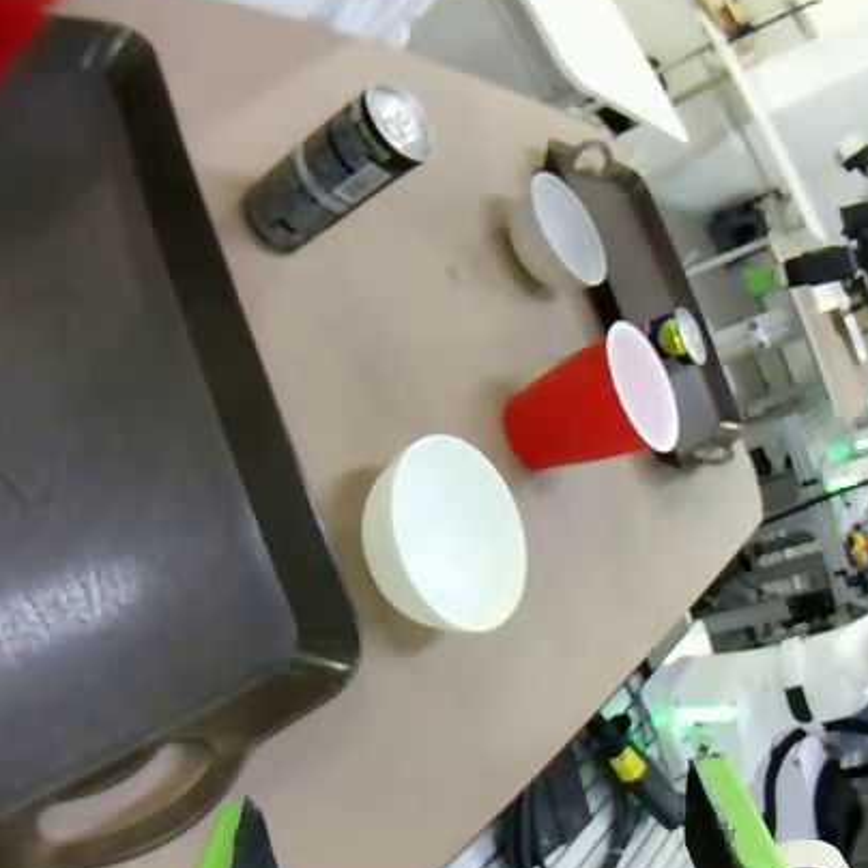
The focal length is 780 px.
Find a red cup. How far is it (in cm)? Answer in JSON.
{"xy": [604, 404], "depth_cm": 52.0}
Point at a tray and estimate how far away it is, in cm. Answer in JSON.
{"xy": [46, 566], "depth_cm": 29.0}
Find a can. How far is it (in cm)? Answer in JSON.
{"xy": [374, 140], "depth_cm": 37.3}
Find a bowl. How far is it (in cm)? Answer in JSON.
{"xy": [441, 518], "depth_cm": 43.5}
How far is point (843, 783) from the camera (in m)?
2.27
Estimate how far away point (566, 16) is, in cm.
114.6
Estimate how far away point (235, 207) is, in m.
0.43
